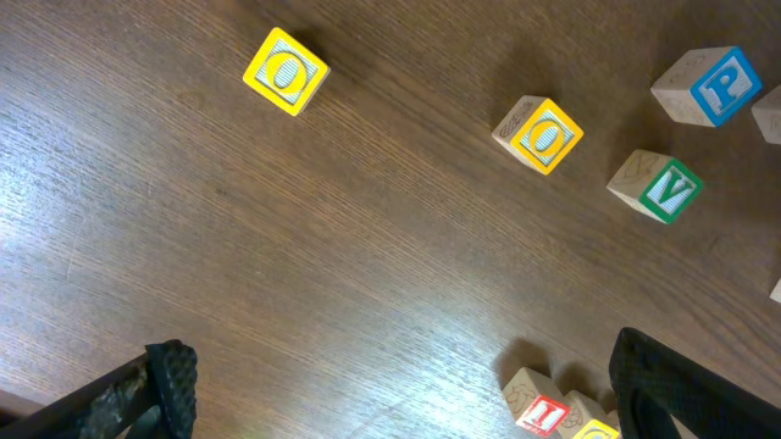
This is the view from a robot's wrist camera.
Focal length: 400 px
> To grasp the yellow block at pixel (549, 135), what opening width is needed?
approx. 3.0cm
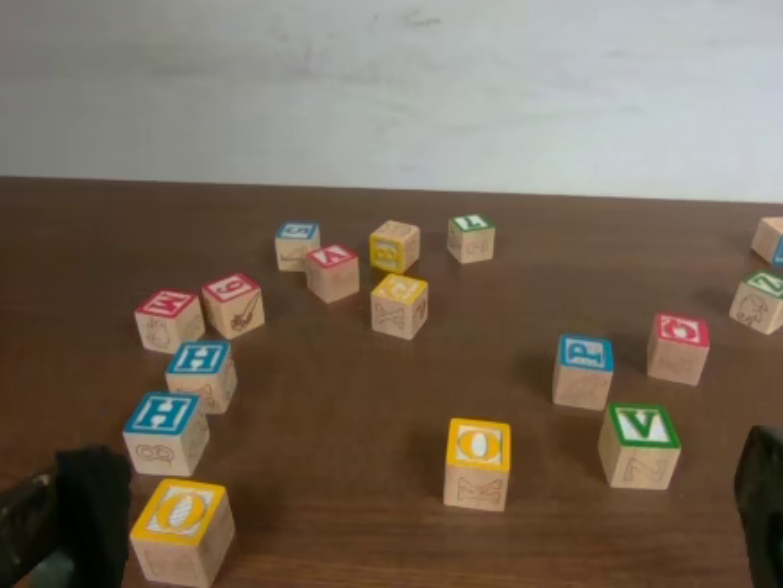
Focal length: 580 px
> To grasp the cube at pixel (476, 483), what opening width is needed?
approx. 2.9cm
